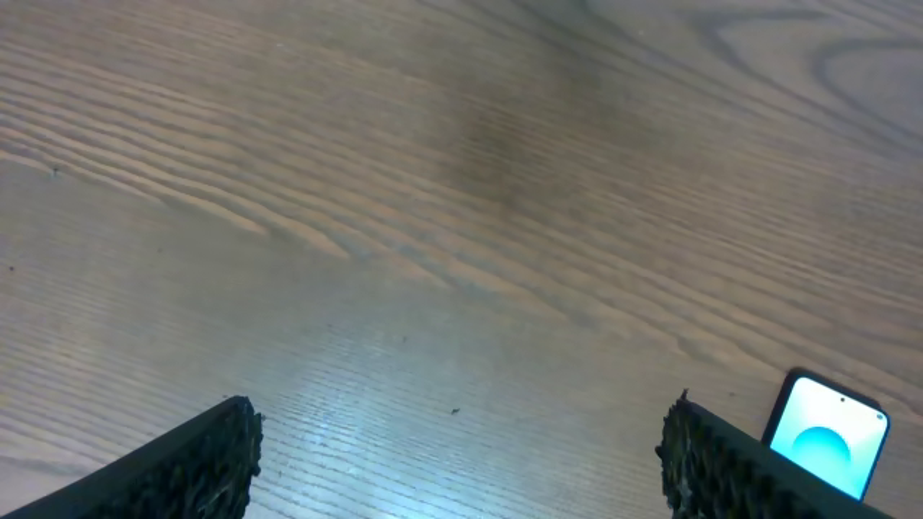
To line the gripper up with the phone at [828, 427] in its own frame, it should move 25.4 cm right and 17.5 cm down.
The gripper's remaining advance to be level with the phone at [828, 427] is 16.9 cm.
